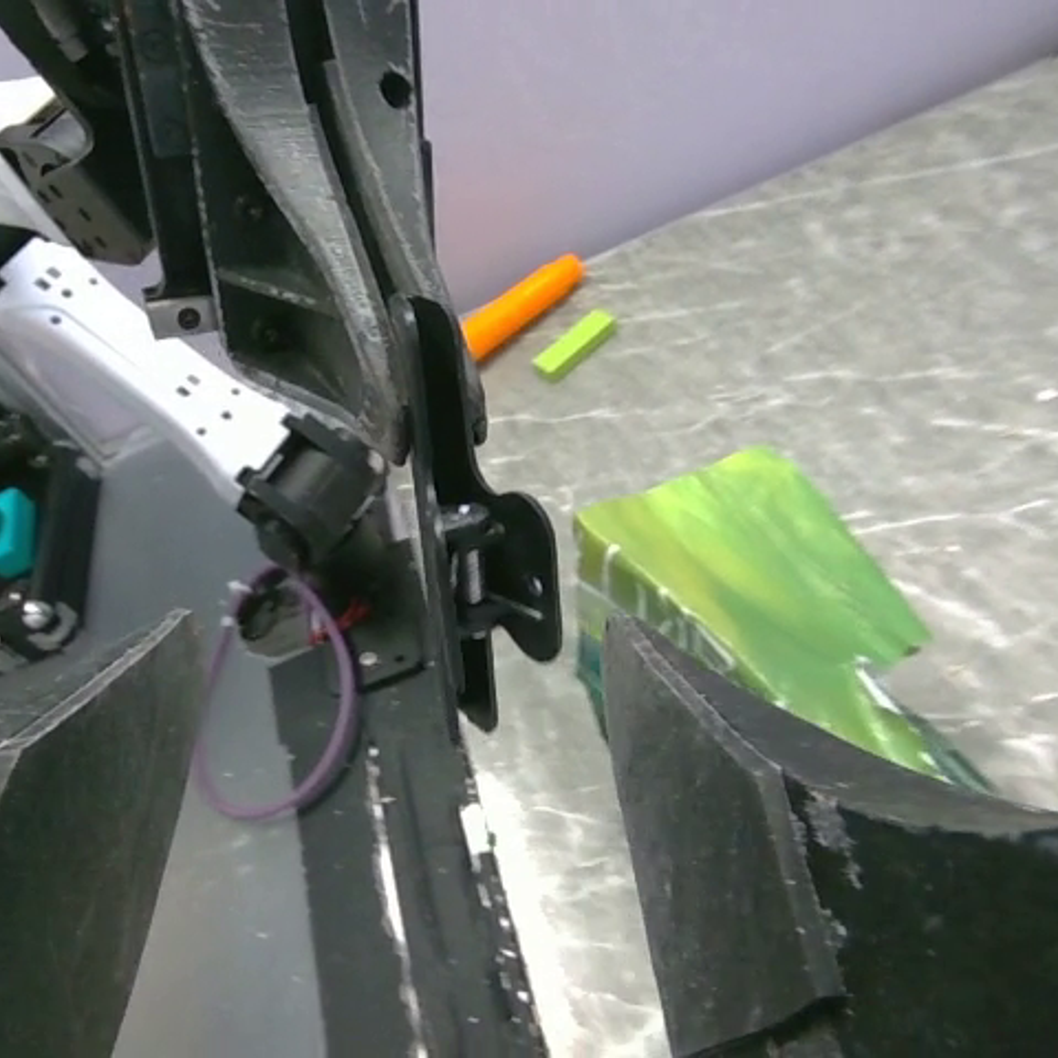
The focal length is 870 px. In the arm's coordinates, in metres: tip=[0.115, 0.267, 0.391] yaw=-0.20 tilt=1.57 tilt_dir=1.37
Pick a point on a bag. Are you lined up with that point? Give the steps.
Bag: at (746, 569)
Going straight down, the gripper lands at: (689, 1023)
Offset right in the image ~ 0.071 m
Offset up in the image ~ 0.135 m
Image right, in the arm's axes = (cos(yaw), sin(yaw)) = (cos(-0.20), sin(-0.20)) = (0.980, -0.199)
Image up, in the arm's axes = (-sin(yaw), cos(yaw)) = (0.199, 0.980)
Move = offset right * image right + offset up * image up = 0.071 * (0.980, -0.199) + 0.135 * (0.199, 0.980) = (0.096, 0.118) m
Goal = tip + move = (0.115, 0.267) + (0.096, 0.118) = (0.211, 0.385) m
Distance to move = sqrt(0.096**2 + 0.118**2) = 0.152 m
Lined up (within 0.02 m)? 0.152 >= 0.02, so no
